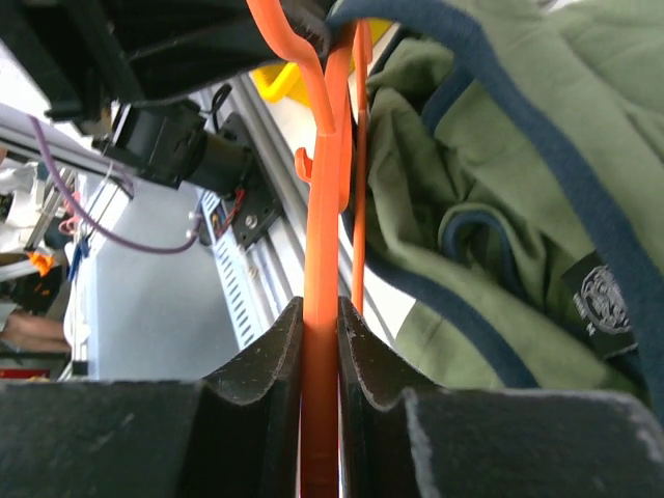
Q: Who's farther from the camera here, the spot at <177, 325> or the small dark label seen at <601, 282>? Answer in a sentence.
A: Given the spot at <177, 325> and the small dark label seen at <601, 282>, the farther one from the lens is the spot at <177, 325>.
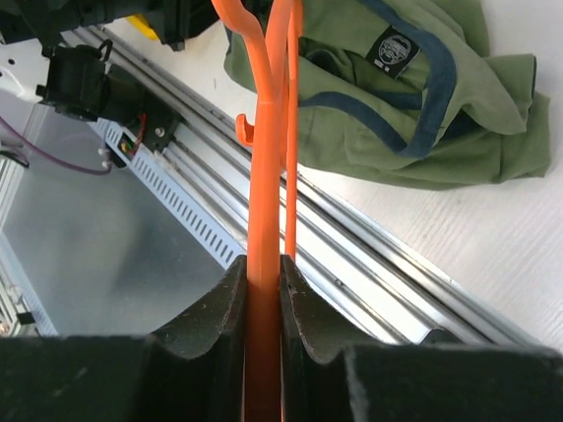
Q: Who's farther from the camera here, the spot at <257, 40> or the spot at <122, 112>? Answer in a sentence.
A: Given the spot at <257, 40> and the spot at <122, 112>, the farther one from the lens is the spot at <122, 112>.
